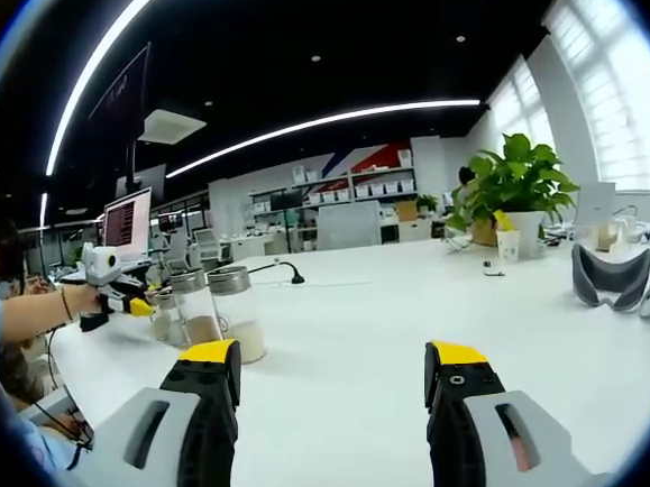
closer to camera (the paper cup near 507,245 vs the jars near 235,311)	The jars
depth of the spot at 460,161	14.6 feet
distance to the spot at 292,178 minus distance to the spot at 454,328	16.8 feet
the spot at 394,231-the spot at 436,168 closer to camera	The spot at 394,231
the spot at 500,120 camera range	8.7 feet
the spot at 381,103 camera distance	10.5 feet
